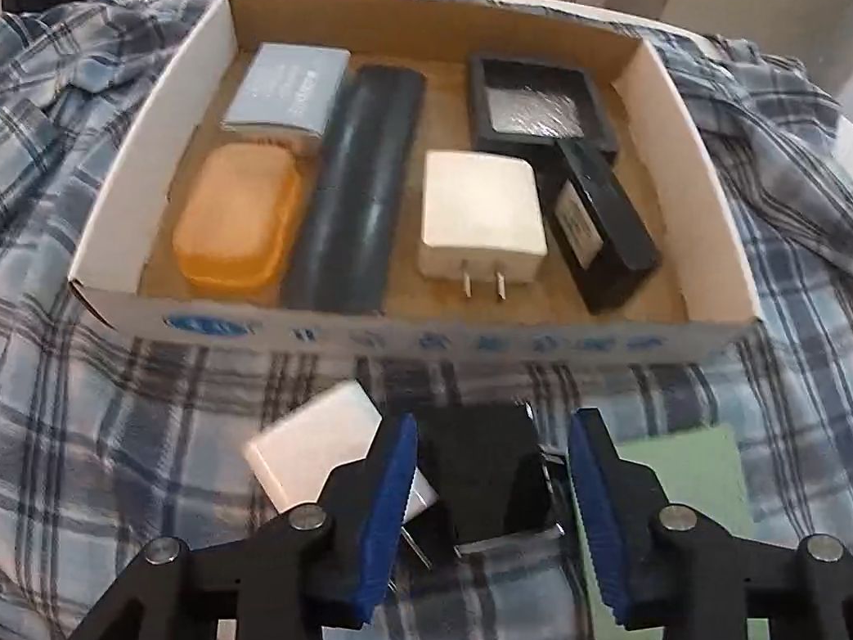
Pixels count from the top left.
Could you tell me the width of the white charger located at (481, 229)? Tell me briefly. For the white charger located at (481, 229), the width is 46 mm.
